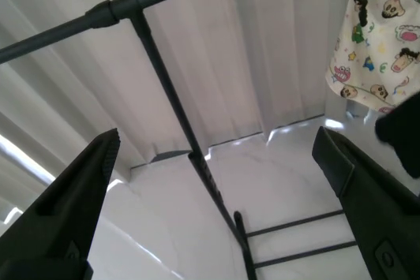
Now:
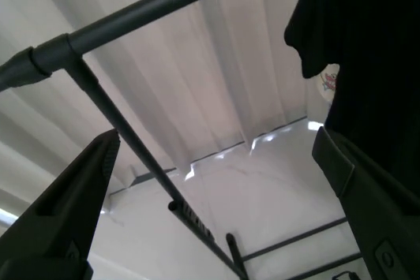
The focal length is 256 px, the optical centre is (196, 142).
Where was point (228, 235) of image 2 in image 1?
[236, 213]
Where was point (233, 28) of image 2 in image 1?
[262, 21]
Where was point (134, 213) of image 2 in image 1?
[152, 186]
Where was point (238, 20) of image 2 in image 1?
[267, 14]
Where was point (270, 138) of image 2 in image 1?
[287, 131]
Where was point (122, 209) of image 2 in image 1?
[142, 181]
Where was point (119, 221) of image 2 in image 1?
[138, 193]
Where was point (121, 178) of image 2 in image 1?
[143, 154]
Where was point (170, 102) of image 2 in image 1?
[196, 86]
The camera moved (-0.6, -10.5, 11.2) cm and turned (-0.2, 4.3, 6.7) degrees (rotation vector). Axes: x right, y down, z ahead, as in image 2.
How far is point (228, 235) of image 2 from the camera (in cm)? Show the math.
Match in image 1: (236, 213)
Lens distortion: small
Without the rotation = (236, 213) rotated by (0.2, -4.3, -6.7) degrees = (224, 207)
Disparity in y = 207 − 235 = -28 px
Pixels from centre = 207 − 142 = 65 px
Depth = (focal length × move down − pixels from centre × move ahead) ÷ disparity = (256 × (-10.5) − 65 × 11.2) ÷ (-28) = (-2688 − 728) ÷ (-28) = -3416 ÷ (-28) = 122.0 cm
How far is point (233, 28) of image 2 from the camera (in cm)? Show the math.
Match in image 1: (262, 21)
Lens distortion: small
Without the rotation = (262, 21) rotated by (0.2, -4.3, -6.7) degrees = (228, 16)
Disparity in y = 16 − 28 = -12 px
Pixels from centre = 16 − 142 = -126 px
Depth = (focal length × move down − pixels from centre × move ahead) ÷ disparity = (256 × (-10.5) − (-126) × 11.2) ÷ (-12) = (-2688 − (-1411.2)) ÷ (-12) = -1276.8 ÷ (-12) = 106.4 cm
